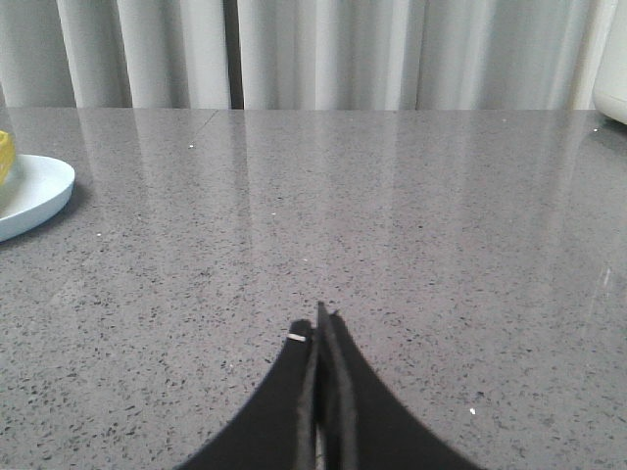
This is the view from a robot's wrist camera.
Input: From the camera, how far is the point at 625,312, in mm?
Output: 274 millimetres
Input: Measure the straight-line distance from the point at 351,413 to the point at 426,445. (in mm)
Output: 13 millimetres
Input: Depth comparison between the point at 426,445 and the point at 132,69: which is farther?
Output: the point at 132,69
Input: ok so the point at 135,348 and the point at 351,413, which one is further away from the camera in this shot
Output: the point at 135,348
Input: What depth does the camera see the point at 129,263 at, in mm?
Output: 322 millimetres
